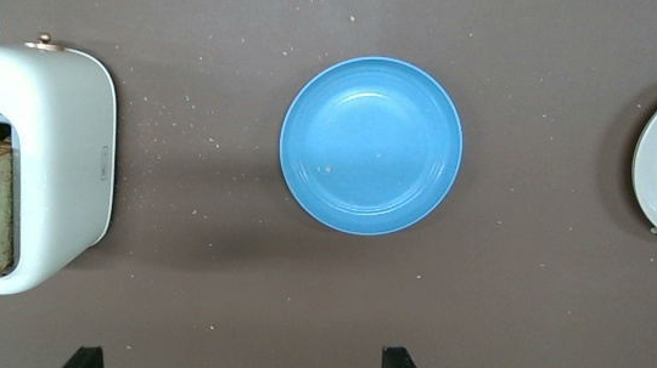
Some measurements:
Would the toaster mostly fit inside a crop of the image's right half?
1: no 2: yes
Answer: 1
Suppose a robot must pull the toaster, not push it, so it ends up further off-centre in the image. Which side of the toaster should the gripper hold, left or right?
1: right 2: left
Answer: 2
